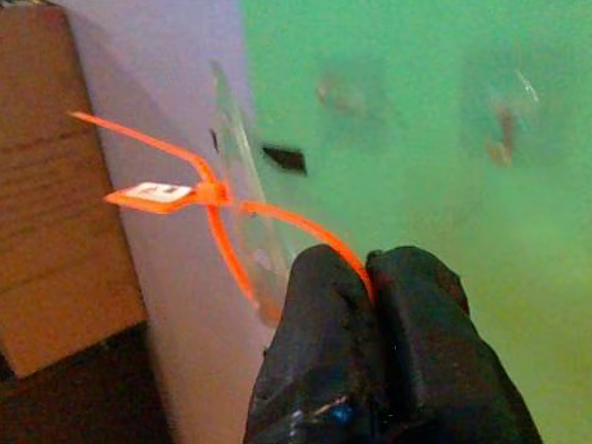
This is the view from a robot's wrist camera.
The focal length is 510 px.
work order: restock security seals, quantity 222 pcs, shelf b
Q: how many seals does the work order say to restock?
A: 222 pcs
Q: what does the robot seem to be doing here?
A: it seems to be handling a plastic tie with its gripper, maybe to fasten or pull it.
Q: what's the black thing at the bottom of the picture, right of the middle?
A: that's the pair of dark gripper fingers.
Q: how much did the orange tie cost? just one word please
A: unknown
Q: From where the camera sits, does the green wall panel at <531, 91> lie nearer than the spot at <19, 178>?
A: Yes.
